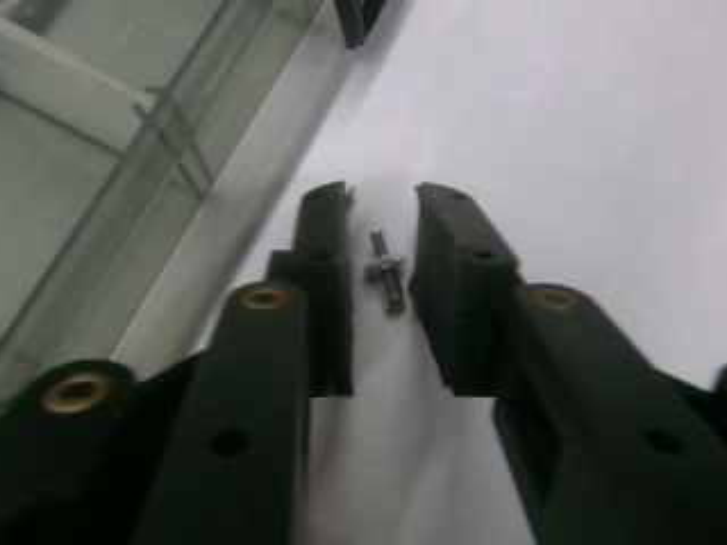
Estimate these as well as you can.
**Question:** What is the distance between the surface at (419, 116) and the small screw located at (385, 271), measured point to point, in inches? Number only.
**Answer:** 1.5

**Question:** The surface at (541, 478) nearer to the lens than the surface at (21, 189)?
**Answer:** yes

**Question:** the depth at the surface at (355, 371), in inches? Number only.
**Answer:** 4.2

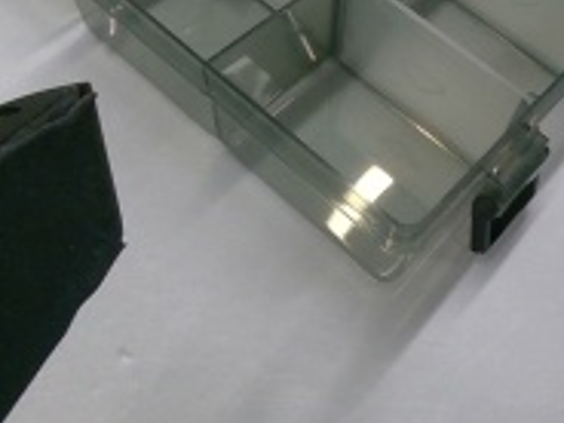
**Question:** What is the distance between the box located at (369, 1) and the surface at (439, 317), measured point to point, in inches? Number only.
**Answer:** 3.4

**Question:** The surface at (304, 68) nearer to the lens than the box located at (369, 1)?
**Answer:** no

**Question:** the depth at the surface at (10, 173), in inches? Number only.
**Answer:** 2.9

